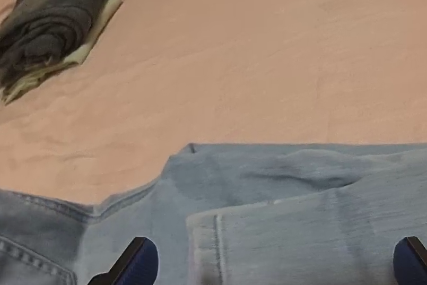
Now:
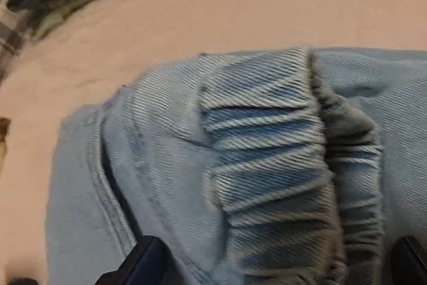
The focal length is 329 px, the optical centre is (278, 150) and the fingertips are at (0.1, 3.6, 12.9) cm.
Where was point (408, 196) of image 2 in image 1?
[376, 262]
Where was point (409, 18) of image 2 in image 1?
[373, 111]
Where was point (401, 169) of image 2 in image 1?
[370, 242]
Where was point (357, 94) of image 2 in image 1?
[331, 184]
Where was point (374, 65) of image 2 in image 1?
[345, 160]
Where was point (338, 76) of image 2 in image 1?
[316, 170]
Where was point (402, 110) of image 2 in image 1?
[370, 197]
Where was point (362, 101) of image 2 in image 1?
[337, 191]
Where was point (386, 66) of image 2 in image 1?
[355, 160]
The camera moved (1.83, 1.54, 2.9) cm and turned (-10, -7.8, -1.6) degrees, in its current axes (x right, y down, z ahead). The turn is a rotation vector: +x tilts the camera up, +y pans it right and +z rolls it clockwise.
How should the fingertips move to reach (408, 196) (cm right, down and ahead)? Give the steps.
In image 1: (376, 262)
Lens distortion: too large to triangulate
Estimated depth ≈ 10.9 cm
Right of the camera ≈ 4.6 cm
Down from the camera ≈ 1.6 cm
From the fingertips = (right, down, depth) - fingertips = (4.6, 1.6, 10.9) - (0.1, 3.6, 12.9) = (4.5, -2.0, -2.0) cm
Between the fingers? no
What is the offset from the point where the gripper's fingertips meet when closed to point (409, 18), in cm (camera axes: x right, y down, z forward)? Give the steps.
In image 1: (373, 111)
Lens distortion: too large to triangulate
Estimated depth ≈ 16.1 cm
Right of the camera ≈ 7.3 cm
Down from the camera ≈ -7.3 cm
From the fingertips = (right, down, depth) - fingertips = (7.3, -7.3, 16.1) - (0.1, 3.6, 12.9) = (7.2, -10.9, 3.2) cm
Between the fingers? no
